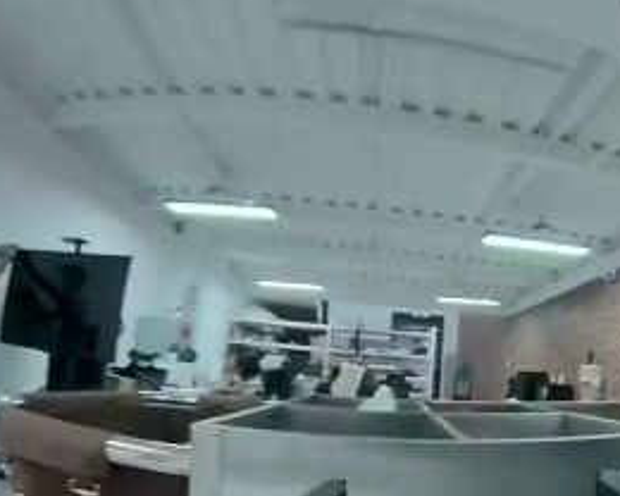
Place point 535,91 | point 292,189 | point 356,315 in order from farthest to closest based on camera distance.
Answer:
1. point 356,315
2. point 292,189
3. point 535,91

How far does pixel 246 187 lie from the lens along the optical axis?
438.4 cm

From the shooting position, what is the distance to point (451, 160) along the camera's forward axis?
119.47 inches

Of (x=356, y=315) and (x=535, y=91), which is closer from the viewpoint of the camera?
(x=535, y=91)

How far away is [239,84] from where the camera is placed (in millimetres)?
2752

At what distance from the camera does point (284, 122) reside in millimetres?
2796

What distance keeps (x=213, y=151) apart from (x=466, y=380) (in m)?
4.303

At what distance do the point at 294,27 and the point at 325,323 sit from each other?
3987 millimetres

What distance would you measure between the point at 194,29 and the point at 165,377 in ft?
10.837

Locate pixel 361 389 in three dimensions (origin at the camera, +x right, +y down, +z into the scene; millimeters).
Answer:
(374, 1195, 2942)

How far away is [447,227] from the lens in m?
4.138

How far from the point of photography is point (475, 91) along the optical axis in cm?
219.2

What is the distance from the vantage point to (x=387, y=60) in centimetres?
218.6

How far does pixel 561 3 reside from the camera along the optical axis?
1.117 metres

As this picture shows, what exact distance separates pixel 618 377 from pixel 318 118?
401.9 cm

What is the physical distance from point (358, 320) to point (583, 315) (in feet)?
10.426

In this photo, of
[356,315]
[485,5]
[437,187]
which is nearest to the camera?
[485,5]

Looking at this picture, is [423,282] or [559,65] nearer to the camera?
[559,65]

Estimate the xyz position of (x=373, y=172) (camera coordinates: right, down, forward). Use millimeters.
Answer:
(585, -744, 3569)

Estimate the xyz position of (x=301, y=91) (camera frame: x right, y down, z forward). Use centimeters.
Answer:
(-10.9, -112.2, 268.9)

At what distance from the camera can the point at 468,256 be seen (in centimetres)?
460.1

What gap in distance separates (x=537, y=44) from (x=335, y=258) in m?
3.913

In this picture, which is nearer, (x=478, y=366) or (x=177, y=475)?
(x=177, y=475)
